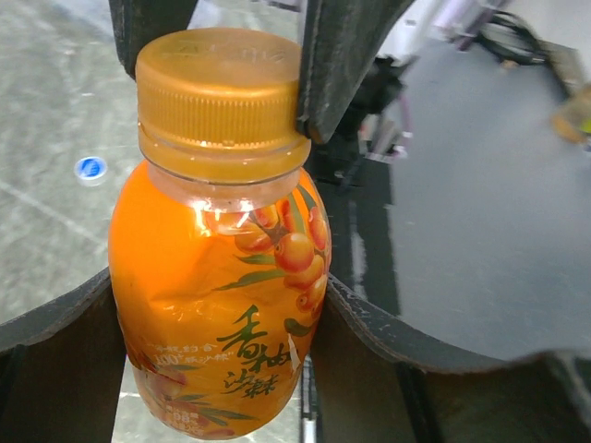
1. Would you say the orange cap is wider than 1.7 cm? Return JSON.
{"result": true}
2. Kindly provide the distance between the orange bottle at (x=220, y=240) and the orange cap at (x=215, y=73). In centimeters, please. Return JSON.
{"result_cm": 3.5}
